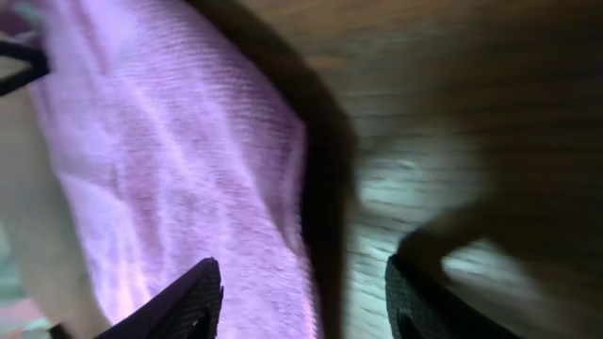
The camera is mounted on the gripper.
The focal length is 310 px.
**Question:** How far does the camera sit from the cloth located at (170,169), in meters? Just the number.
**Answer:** 0.156

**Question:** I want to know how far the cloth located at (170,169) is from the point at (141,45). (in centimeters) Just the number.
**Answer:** 6.0

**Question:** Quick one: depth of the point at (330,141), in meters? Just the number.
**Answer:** 0.099

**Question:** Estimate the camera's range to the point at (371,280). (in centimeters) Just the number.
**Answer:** 10.3

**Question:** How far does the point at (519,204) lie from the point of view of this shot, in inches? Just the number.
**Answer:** 2.8

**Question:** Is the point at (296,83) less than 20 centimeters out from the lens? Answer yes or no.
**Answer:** Yes

